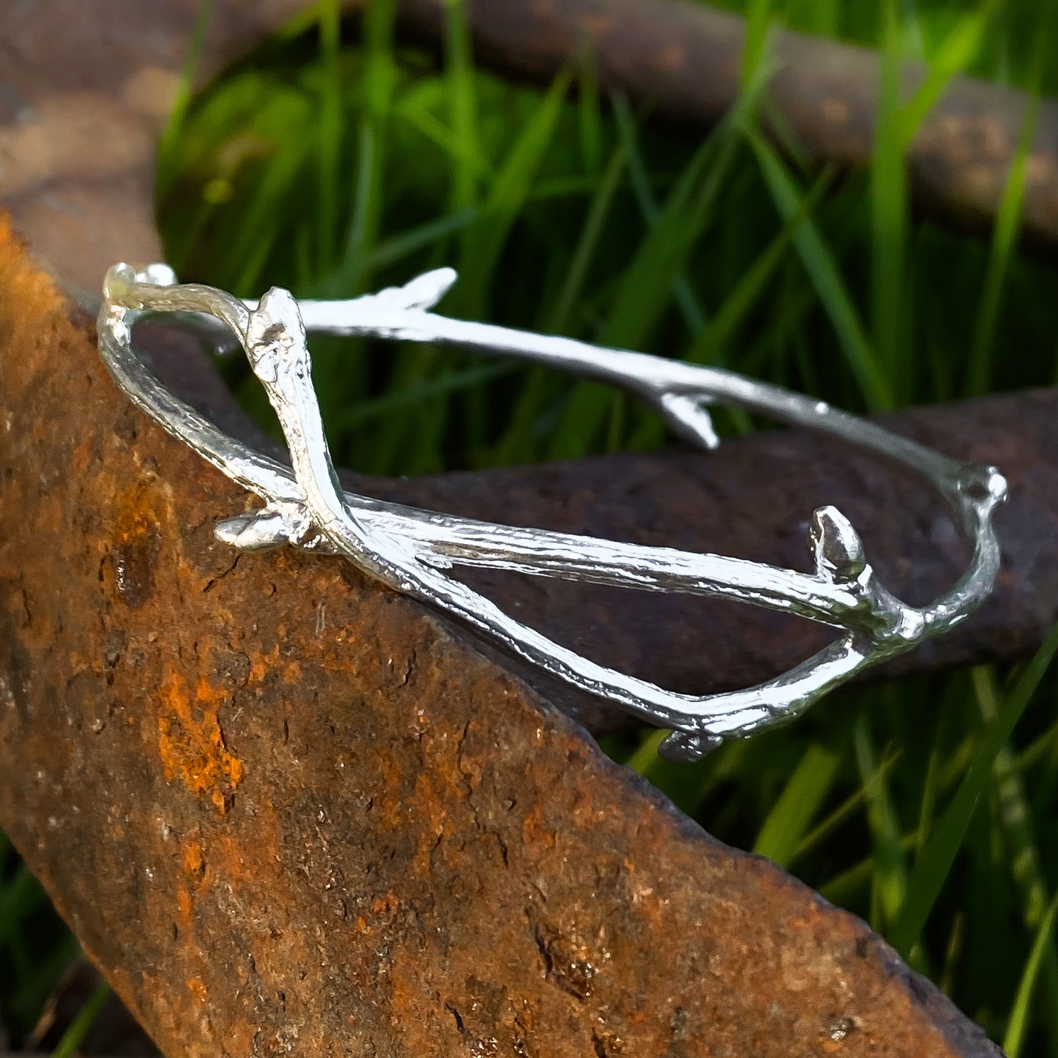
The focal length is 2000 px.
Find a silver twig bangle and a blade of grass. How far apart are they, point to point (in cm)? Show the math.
Silver twig bangle: pixel (537, 550), depth ≈ 13.6 cm
Blade of grass: pixel (1002, 255), depth ≈ 21.4 cm
Offset across the image ≈ 5.9 cm
Depth offset = 21.4 − 13.6 = 7.8 cm
Total distance = √(offset across the image² + depth offset²) = √(5.9² + 7.8²) = 9.8 cm
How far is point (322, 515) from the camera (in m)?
0.13
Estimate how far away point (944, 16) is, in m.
0.28
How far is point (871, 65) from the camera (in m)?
0.23
